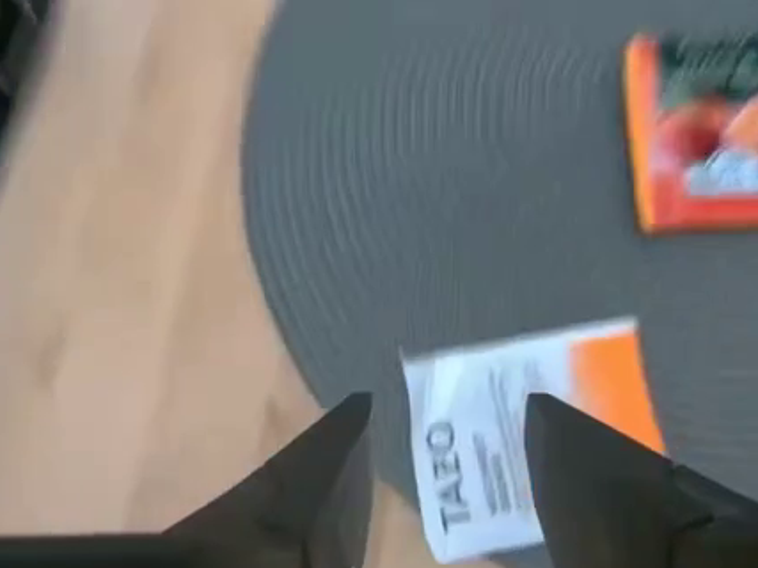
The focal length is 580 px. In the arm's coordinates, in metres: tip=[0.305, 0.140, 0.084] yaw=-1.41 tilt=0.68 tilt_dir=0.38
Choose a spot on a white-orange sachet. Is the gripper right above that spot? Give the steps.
White-orange sachet: pixel (485, 435)
Where the gripper would land: (478, 452)
Gap right in the image ≈ 0.003 m
Gap up in the image ≈ 0.005 m
Image right, in the arm's axes = (cos(yaw), sin(yaw)) = (cos(-1.41), sin(-1.41)) = (0.160, -0.987)
Image up, in the arm's axes = (-sin(yaw), cos(yaw)) = (0.987, 0.160)
Move = gap right × image right + gap up × image up = 0.003 × (0.160, -0.987) + 0.005 × (0.987, 0.160) = (0.005, -0.002) m
Target = tip + move = (0.305, 0.140) + (0.005, -0.002) = (0.310, 0.138) m
Distance to move = √(0.005² + (-0.002)²) = 0.005 m
Lined up (within 0.02 m)? 0.005 < 0.02, so yes
